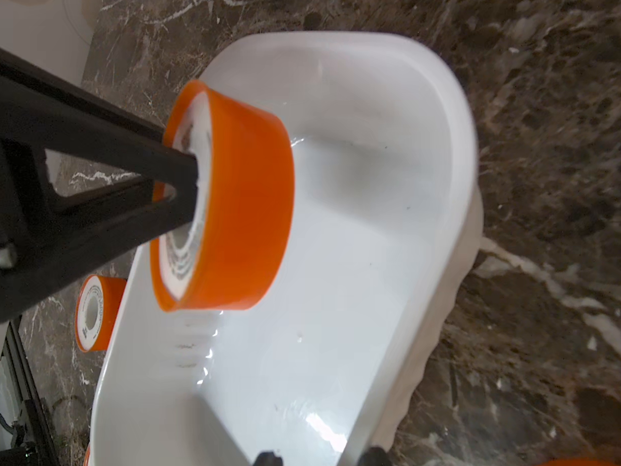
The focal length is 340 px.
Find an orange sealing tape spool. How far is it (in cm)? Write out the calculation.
Pixel: (100, 298)
Edge pixels: (85, 351), (106, 277)
Apparent size = sqrt((106 - 85)^2 + (351 - 277)^2) = 77 px
Actual size ≈ 7.2 cm
Distance = focal length * actual size / apparent size = 340 * 7.2 / 77 = 31.8 cm
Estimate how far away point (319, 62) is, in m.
0.135
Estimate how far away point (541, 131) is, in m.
0.137
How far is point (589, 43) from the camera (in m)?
0.130
